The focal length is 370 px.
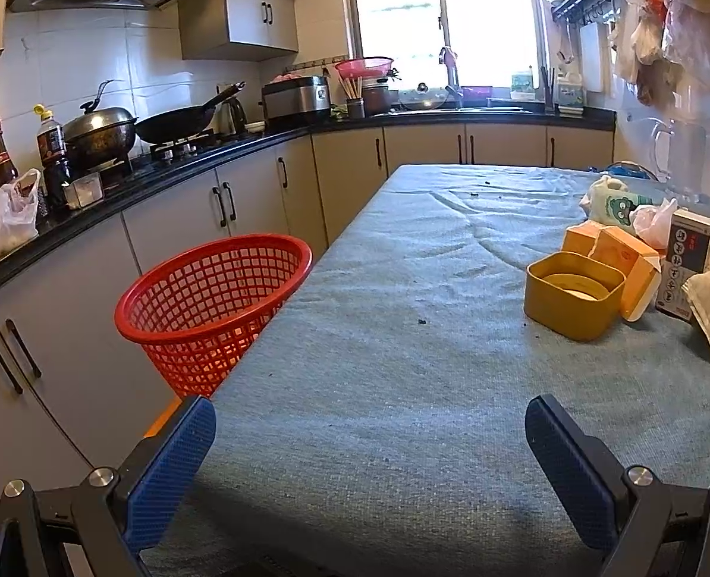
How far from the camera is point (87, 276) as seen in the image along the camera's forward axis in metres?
0.62

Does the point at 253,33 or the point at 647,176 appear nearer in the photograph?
the point at 647,176

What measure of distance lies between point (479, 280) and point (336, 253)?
0.457ft

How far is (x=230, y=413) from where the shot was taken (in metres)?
0.18

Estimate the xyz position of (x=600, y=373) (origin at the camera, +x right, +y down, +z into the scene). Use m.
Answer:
(0.139, 0.049, 0.170)

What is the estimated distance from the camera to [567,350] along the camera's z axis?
0.634 feet

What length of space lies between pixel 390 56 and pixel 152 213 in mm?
1779

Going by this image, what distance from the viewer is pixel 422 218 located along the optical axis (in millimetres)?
425

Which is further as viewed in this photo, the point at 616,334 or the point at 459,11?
the point at 459,11

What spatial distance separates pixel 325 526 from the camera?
0.402 ft

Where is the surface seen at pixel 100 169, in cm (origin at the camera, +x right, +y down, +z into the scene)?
(-78.3, -36.2, 87.9)

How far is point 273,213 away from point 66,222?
887 millimetres

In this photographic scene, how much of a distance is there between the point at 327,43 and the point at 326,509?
2.35 metres

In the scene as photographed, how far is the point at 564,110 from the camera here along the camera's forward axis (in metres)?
1.57

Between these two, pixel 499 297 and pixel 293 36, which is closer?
pixel 499 297

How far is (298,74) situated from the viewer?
6.538ft

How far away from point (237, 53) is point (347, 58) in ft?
2.19

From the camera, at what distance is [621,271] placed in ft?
0.74

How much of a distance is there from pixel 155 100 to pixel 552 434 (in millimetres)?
1781

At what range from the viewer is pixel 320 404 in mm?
184

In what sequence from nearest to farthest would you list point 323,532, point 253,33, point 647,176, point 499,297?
1. point 323,532
2. point 499,297
3. point 647,176
4. point 253,33

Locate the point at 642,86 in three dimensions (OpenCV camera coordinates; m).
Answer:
(0.951, -0.684, 0.794)

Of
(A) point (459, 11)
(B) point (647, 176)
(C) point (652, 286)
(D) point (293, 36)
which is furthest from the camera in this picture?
(D) point (293, 36)
